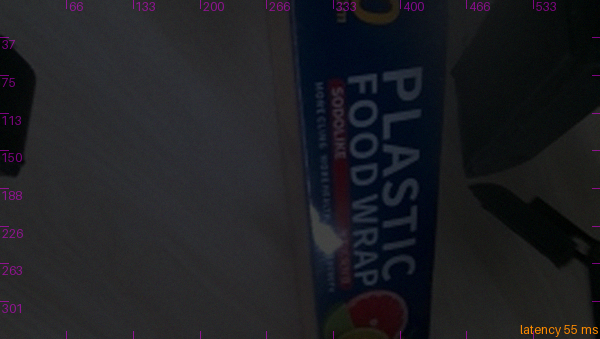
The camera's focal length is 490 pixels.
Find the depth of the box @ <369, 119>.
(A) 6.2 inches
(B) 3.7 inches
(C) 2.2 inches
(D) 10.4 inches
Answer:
A
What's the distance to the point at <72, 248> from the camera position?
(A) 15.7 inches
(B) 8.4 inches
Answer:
B
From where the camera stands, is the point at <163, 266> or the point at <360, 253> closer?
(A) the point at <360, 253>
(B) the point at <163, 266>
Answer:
A
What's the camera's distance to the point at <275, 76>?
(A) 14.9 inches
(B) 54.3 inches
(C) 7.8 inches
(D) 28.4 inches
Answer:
C
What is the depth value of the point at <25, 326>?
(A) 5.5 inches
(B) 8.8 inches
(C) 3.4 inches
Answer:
B
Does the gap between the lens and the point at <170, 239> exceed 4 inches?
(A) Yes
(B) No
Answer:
A
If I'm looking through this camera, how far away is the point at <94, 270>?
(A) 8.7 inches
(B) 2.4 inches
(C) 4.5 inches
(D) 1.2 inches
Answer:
A
